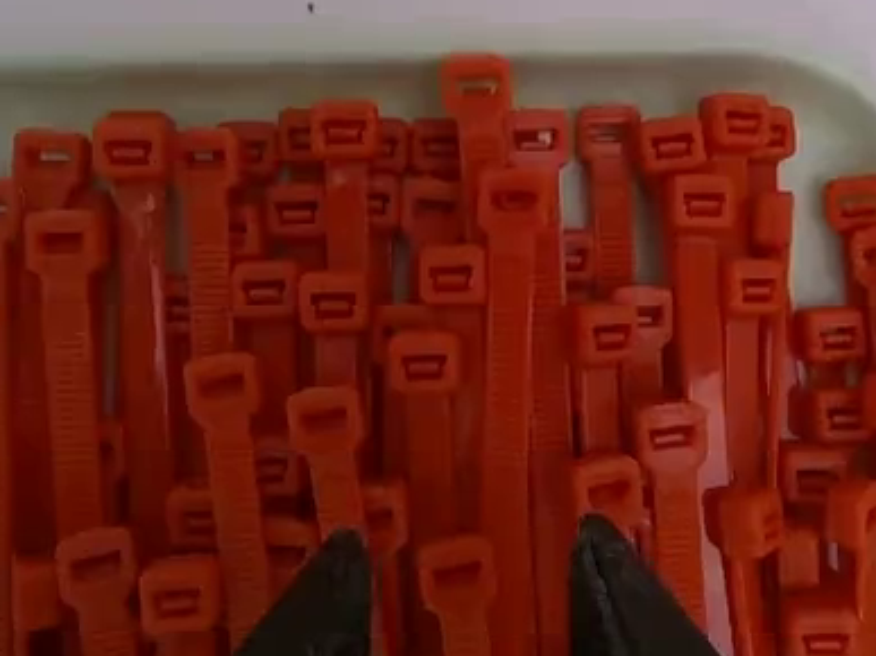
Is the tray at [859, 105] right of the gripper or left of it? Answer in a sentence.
Relative to the gripper, the tray at [859, 105] is on the right.
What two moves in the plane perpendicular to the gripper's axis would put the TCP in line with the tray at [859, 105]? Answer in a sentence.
The in-plane displacement from the gripper axis to the tray at [859, 105] amounts to 6.0 cm to the right and 3.3 cm up.
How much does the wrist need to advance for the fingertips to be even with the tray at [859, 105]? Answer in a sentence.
In the pointing direction, the distance still to close between the jaws and the tray at [859, 105] is 6.2 cm.
